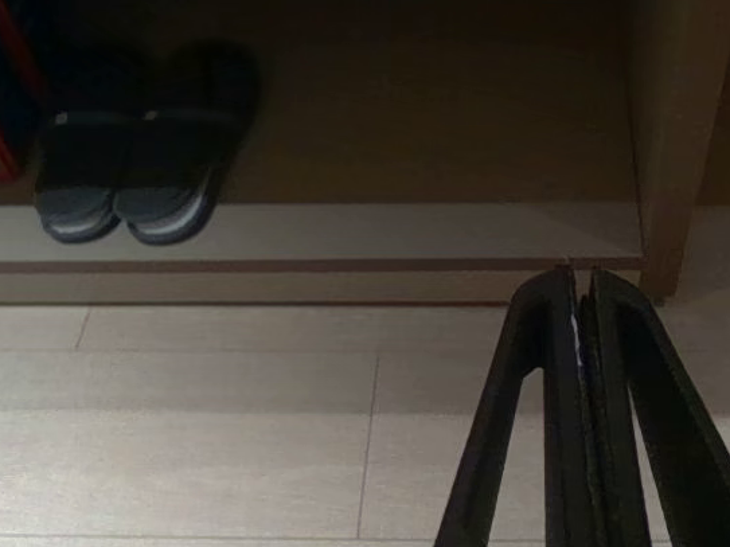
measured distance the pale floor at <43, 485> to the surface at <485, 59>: 63.9 centimetres
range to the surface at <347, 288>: 89.4 centimetres
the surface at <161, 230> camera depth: 89.2 centimetres
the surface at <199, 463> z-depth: 83.3 centimetres
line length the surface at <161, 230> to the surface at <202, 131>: 12.4 centimetres
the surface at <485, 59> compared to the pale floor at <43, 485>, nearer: The pale floor at <43, 485>
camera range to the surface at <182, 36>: 110.6 centimetres
